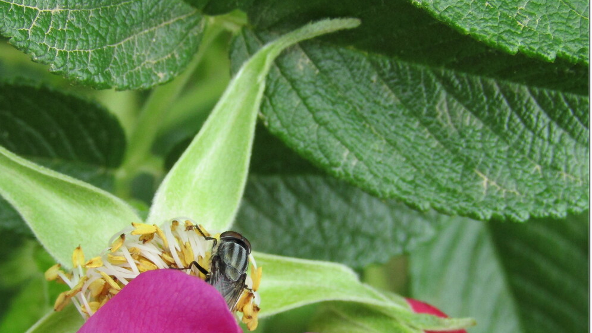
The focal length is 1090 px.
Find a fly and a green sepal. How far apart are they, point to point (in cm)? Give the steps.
Fly: pixel (228, 266), depth ≈ 11.3 cm
Green sepal: pixel (227, 142), depth ≈ 12.2 cm
Offset in the image plane ≈ 1.4 cm
Depth offset = 12.2 - 11.3 = 0.9 cm
Straight-line distance = √(offset in the image plane² + depth offset²) = √(1.4² + 0.9²) = 1.7 cm
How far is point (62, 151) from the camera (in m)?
0.146
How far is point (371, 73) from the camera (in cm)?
12.9
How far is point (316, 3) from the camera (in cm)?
12.7
